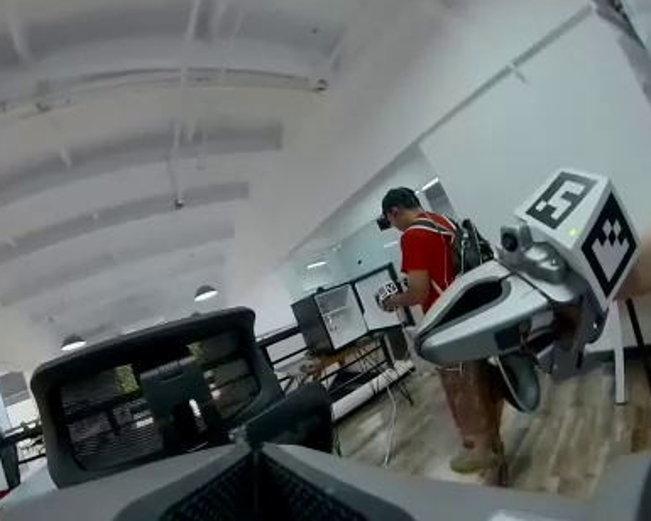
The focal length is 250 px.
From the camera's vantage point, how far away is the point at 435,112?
2129mm

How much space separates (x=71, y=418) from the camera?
146mm

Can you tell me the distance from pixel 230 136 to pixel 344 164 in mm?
1587

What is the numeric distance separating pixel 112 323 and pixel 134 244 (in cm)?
213.6

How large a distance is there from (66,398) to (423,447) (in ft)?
6.35

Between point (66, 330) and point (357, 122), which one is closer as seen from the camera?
point (357, 122)

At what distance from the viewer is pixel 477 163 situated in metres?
1.97

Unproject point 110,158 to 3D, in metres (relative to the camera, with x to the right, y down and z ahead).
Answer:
(-2.489, -1.417, 2.422)

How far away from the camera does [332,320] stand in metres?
1.88

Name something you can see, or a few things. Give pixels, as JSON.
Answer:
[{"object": "chair", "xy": [151, 393]}]

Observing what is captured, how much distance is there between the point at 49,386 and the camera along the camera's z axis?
137mm

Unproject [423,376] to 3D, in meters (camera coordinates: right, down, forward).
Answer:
(1.161, 1.249, 2.699)

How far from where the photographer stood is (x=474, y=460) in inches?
44.85

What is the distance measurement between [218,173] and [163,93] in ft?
5.27

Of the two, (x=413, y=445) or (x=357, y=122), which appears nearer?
(x=413, y=445)

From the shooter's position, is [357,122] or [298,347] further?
[357,122]

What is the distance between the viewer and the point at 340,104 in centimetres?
291.2

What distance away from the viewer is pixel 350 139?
9.723ft
